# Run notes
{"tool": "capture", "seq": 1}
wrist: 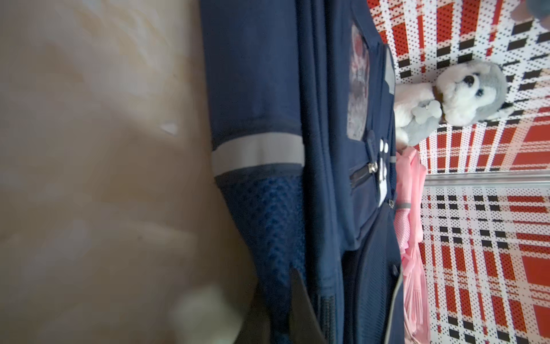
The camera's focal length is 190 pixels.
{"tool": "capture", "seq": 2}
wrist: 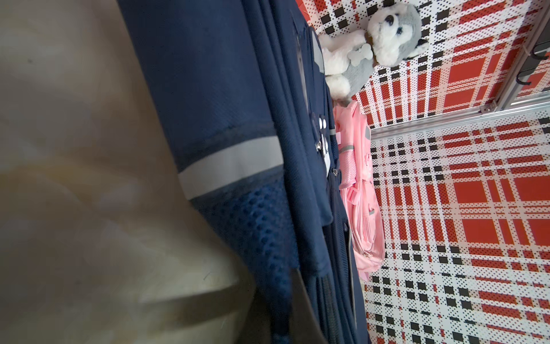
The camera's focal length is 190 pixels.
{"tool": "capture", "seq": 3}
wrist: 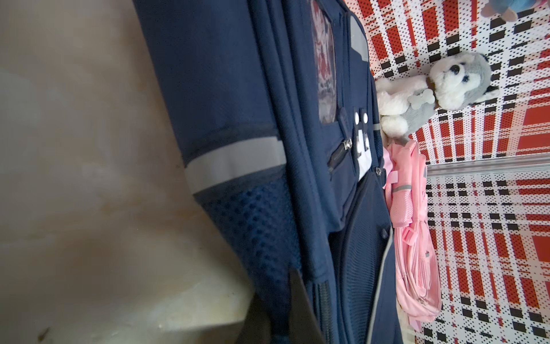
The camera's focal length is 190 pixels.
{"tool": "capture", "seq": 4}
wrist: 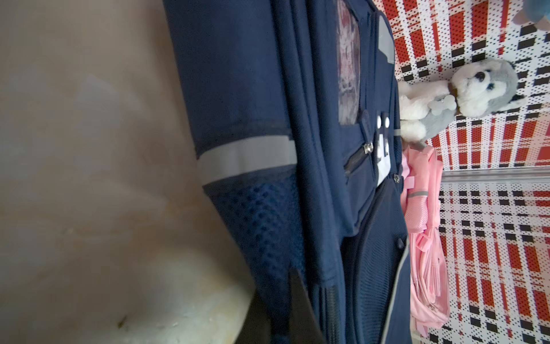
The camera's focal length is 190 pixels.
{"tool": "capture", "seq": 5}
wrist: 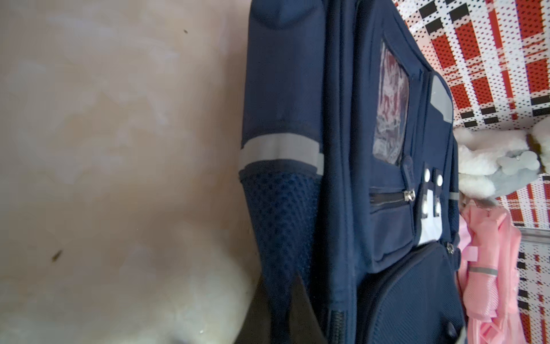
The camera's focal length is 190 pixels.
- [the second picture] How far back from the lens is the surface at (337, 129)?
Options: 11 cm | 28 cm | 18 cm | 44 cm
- 44 cm
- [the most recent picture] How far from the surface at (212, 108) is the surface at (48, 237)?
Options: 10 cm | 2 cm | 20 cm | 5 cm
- 10 cm
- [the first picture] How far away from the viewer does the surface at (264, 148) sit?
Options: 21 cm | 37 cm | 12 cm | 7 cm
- 7 cm
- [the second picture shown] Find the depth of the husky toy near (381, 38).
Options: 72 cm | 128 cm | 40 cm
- 40 cm
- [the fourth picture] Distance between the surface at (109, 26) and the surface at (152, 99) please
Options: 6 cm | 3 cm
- 3 cm
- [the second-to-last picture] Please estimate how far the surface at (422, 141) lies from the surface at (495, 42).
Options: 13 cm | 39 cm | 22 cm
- 22 cm
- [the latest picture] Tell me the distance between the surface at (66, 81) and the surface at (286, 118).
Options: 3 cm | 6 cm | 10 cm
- 10 cm
